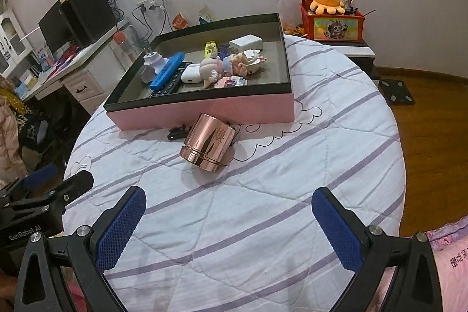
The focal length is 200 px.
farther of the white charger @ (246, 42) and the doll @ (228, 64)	the white charger
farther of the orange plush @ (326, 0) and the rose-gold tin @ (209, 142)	the orange plush
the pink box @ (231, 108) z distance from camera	9.2 inches
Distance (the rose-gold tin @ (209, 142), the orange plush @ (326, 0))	38.9 inches
